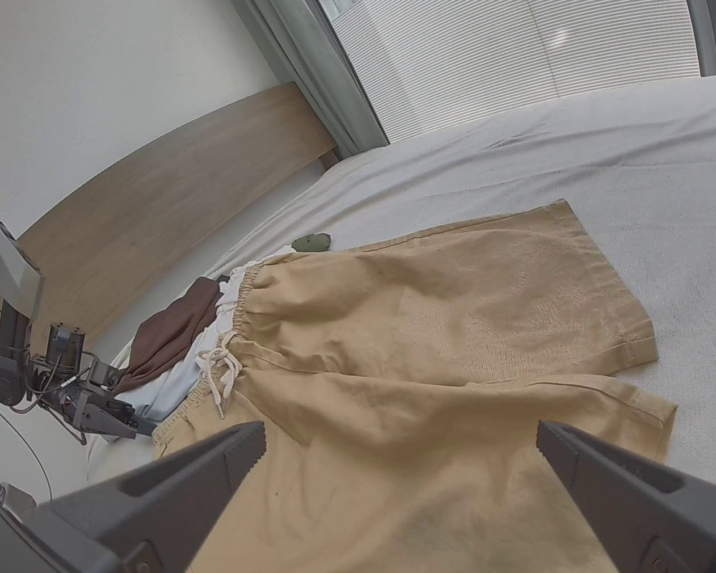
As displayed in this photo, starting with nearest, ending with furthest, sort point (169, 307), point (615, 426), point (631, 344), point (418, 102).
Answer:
1. point (615, 426)
2. point (631, 344)
3. point (169, 307)
4. point (418, 102)

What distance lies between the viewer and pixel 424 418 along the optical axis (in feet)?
0.550

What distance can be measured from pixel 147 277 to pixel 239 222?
0.395m

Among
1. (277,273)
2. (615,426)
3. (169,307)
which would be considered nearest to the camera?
(615,426)

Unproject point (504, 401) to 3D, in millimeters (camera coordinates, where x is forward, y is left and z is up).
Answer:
(144, -80, -65)

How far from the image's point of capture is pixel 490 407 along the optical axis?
0.148 meters

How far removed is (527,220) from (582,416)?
0.797 ft

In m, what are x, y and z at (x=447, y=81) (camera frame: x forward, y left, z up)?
(1.012, -0.347, 0.844)

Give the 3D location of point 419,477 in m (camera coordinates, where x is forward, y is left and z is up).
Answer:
(0.168, -0.037, -0.124)

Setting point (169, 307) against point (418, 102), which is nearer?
point (169, 307)

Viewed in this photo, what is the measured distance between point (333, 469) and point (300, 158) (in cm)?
129.8

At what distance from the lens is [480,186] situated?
17.09 inches

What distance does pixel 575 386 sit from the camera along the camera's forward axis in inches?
5.07

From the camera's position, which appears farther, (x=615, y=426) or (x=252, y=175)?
(x=252, y=175)

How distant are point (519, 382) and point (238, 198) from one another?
1.145 meters

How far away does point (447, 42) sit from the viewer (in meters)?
0.903

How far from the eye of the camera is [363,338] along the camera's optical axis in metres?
0.257

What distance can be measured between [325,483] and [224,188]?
1095 millimetres

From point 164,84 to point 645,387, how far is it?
148.0 cm

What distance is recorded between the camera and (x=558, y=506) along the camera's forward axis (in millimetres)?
106

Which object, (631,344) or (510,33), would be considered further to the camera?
(510,33)

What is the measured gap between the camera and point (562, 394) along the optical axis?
0.130 meters

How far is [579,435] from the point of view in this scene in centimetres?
6.5
